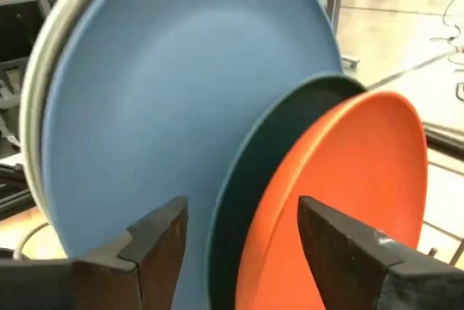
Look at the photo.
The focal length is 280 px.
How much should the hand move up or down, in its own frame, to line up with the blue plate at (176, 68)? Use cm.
up: 4.6 cm

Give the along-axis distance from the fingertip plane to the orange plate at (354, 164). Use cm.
approx. 7.5 cm

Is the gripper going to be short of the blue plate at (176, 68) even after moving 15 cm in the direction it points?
no

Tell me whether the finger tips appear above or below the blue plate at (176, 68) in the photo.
below

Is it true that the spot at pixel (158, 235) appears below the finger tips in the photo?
yes

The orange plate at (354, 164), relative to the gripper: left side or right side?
right

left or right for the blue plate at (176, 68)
left

